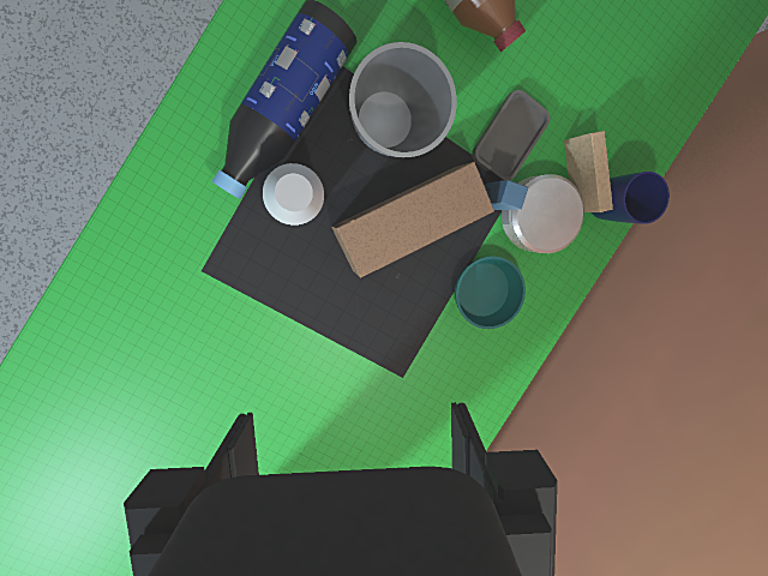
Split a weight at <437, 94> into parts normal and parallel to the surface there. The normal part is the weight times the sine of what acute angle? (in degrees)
9°.
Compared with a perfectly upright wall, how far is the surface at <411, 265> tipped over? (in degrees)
90°.
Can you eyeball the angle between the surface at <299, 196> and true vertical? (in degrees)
90°.
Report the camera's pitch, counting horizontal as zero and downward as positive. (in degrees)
76°.
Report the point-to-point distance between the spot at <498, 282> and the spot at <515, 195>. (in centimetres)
12 centimetres.
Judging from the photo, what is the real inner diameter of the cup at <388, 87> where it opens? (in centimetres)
9 centimetres.
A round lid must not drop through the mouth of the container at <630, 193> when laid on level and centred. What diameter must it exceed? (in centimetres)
5 centimetres.
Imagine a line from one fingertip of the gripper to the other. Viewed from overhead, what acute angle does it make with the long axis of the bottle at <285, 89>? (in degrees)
54°.
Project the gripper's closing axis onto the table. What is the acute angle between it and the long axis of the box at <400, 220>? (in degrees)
23°.
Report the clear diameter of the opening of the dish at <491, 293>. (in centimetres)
8 centimetres.
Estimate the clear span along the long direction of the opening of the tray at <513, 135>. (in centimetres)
8 centimetres.
